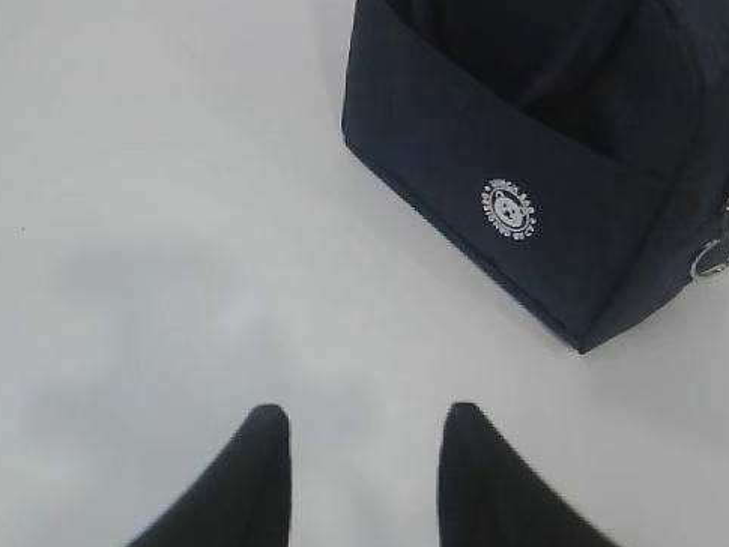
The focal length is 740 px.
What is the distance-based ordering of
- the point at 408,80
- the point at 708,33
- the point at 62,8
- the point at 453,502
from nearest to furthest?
the point at 453,502 < the point at 708,33 < the point at 408,80 < the point at 62,8

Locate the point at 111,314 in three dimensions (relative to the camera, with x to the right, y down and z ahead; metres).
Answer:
(-0.126, 0.021, 0.369)

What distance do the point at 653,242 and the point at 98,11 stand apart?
1.347ft

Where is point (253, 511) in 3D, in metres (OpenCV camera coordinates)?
(-0.013, 0.028, 0.087)

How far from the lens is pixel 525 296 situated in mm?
374

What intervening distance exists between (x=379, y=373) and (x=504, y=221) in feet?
0.312

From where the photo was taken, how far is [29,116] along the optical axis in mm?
456

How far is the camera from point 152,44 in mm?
499

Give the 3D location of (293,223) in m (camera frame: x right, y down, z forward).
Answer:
(-0.039, -0.028, 0.405)

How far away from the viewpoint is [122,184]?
42.2cm

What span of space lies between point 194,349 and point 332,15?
0.277 meters

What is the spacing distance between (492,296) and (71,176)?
0.816 ft

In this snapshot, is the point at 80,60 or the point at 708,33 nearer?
the point at 708,33

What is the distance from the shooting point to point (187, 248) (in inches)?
15.52

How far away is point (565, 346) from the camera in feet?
1.188

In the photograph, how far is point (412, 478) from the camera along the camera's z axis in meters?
0.321

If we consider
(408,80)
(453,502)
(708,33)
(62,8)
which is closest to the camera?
(453,502)

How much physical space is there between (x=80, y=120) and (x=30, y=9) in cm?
13.2

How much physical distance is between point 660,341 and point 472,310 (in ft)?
0.298

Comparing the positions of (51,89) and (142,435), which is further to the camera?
(51,89)

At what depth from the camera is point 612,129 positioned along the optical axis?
299mm

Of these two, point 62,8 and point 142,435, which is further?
point 62,8

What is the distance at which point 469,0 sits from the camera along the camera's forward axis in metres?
0.329
